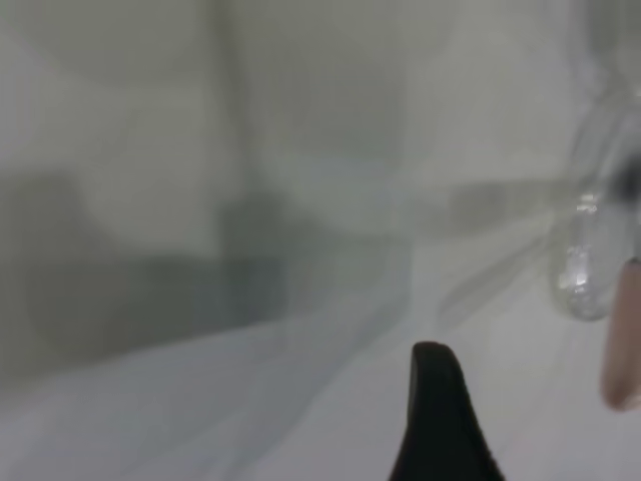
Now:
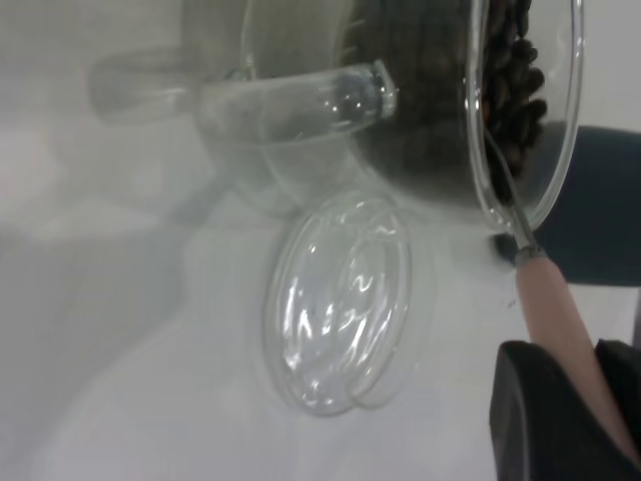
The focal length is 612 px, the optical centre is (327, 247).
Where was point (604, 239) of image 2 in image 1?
out of view
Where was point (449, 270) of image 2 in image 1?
out of view
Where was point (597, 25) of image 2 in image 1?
out of view
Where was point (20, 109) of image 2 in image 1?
out of view
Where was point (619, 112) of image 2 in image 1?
out of view
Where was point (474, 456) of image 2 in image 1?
out of view
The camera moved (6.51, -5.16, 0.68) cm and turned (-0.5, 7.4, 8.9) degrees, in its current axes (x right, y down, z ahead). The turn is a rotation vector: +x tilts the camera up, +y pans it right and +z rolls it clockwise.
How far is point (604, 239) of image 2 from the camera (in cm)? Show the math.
Match in image 1: out of view, so can't triangulate
Depth by eye ≈ 32.0 cm
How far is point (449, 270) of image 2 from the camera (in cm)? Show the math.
Match in image 1: out of view, so can't triangulate
Depth by eye ≈ 32.8 cm
